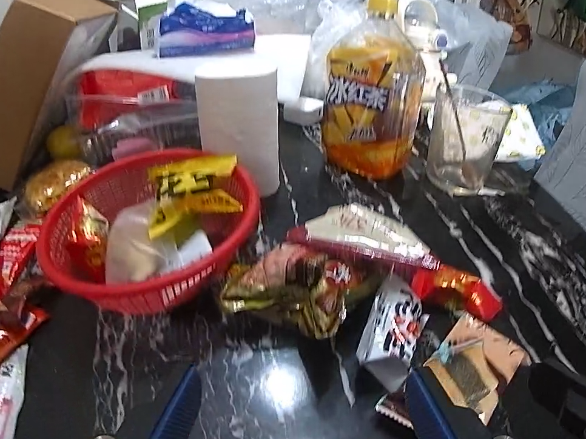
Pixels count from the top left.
Prompt: Give a pixel on a white-red triangular pack, and its distance along the optical axis in meters.
Response: <361, 237>, 0.237 m

Prompt: Locate a black-white pack with one point.
Response: <389, 330>

Prompt: Point to a red basket.
Response: <138, 296>

